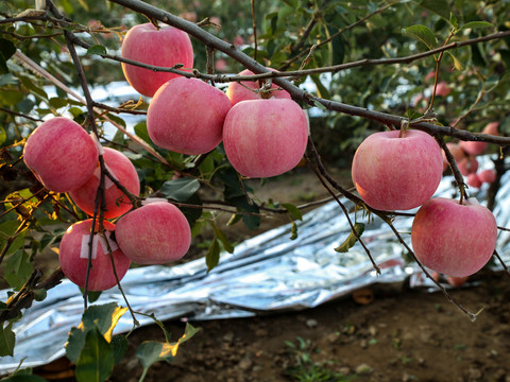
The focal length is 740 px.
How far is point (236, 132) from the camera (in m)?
0.68
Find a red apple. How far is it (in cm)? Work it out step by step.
Location: (397, 169)
Endpoints: (353, 181), (441, 157)
Size in the image = √((441 − 353)² + (181 − 157)²) = 91 px
Real size ≈ 8.5 cm
Distance = focal length × real size ÷ size in the image = 740 × 8.5 ÷ 91 = 69.1 cm
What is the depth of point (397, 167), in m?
0.67
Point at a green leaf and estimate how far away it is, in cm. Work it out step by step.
Location: (92, 322)
Endpoints: (66, 352), (116, 305)
Size in the image = √((116 − 66)² + (352 − 305)²) = 69 px
Real size ≈ 5.8 cm
Distance = focal length × real size ÷ size in the image = 740 × 5.8 ÷ 69 = 62.2 cm
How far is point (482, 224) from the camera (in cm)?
72.9
